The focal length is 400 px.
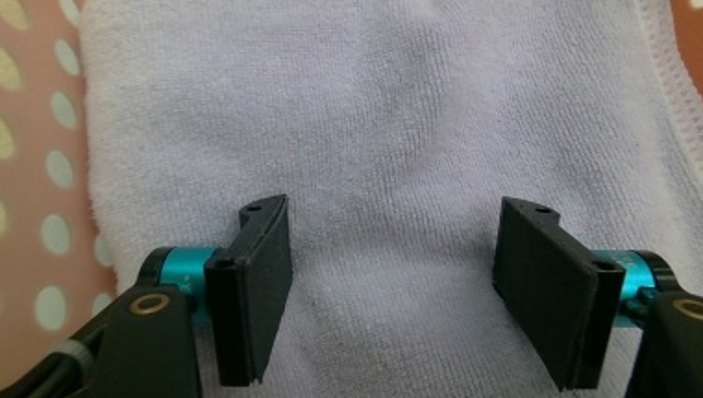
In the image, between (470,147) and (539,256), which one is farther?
(470,147)

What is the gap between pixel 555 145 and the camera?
14.0 centimetres

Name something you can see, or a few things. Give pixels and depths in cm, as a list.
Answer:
- towel (380, 106): 13.9 cm

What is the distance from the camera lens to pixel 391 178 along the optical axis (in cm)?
13.3

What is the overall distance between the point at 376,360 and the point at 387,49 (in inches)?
4.10

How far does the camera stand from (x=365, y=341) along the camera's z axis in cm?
11.7

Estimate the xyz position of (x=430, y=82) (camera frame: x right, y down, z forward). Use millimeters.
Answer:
(27, -41, 140)

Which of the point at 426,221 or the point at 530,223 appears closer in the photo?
the point at 530,223

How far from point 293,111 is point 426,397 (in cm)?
9.9

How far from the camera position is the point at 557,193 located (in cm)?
13.7

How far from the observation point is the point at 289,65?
14.2 cm

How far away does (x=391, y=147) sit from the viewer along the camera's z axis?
135 millimetres

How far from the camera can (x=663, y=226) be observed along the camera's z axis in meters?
0.130

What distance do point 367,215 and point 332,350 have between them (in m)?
0.043

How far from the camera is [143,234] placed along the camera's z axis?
0.372ft

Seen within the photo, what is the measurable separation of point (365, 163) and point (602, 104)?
87 mm

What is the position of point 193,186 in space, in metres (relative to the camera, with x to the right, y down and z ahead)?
(-0.050, -0.004, 0.128)

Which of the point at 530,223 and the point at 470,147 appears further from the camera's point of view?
the point at 470,147
